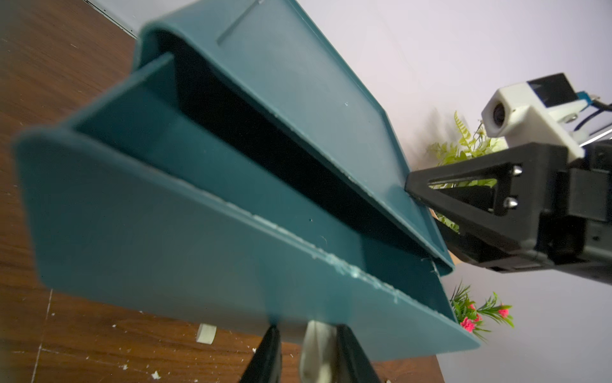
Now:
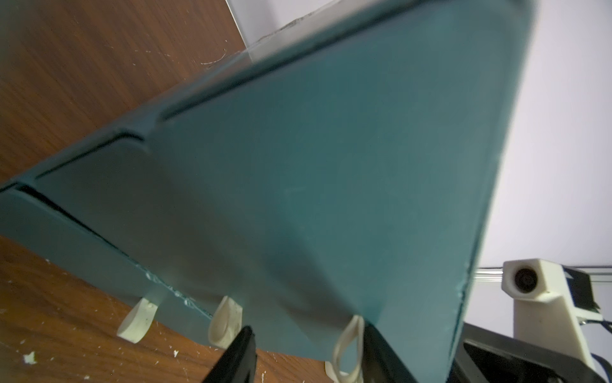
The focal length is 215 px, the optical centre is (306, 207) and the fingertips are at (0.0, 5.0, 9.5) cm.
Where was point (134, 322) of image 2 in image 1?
[203, 330]
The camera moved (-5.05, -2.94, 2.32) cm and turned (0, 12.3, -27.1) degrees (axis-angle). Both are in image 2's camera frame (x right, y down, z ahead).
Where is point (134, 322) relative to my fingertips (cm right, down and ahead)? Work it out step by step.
Same point in image 1: (203, 330)
Lens distortion: small
With the camera's turn undone = (203, 330) rotated by (0, -12.3, 27.1) degrees = (84, 268)
Shift in y = 268 - 322 = -54 px
Pixels from centre = 268 - 207 = 61 px
Depth = (focal length * move down - pixels from centre * move ahead) / shift = (215 * (-2.94) - 61 * 2.32) / (-54) = (-632.1 - 141.52) / (-54) = -773.62 / (-54) = 14.3 cm
Right of the camera ≈ -11.5 cm
Down from the camera ≈ 7.1 cm
Offset = (right, down, depth) - fingertips = (-11.5, 7.1, 14.3) - (0.0, 5.0, 9.5) = (-11.5, 2.1, 4.8) cm
Between the fingers? no
